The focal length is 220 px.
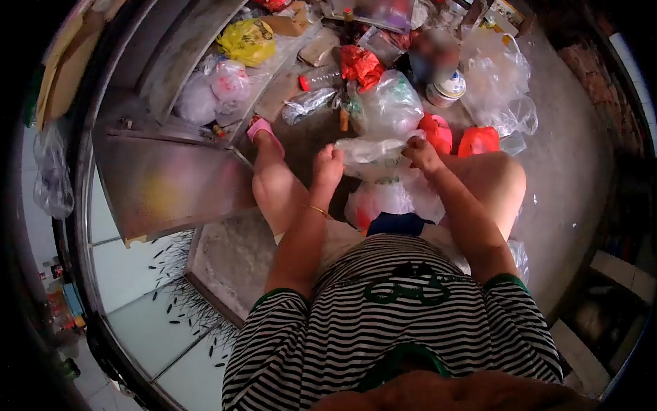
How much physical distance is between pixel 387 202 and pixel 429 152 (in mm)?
314

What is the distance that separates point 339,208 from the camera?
2.645 ft

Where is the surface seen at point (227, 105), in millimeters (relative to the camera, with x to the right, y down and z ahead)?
(-423, -412, 758)

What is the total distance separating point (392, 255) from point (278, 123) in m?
0.74

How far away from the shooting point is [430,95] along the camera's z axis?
69.6 centimetres

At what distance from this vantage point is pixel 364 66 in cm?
66.9

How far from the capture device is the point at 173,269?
2.749 feet

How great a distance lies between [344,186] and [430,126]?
0.39 m

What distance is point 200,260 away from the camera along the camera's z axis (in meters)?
1.04

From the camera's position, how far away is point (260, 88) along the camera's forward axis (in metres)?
0.75

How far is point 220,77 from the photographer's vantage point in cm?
63.3

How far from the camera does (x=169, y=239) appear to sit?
719 mm

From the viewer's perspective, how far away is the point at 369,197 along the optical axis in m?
0.73

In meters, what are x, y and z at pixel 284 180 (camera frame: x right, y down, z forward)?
(-0.101, -0.057, 0.488)

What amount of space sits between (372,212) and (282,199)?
35.9cm

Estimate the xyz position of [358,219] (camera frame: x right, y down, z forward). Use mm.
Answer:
(104, 47, 735)
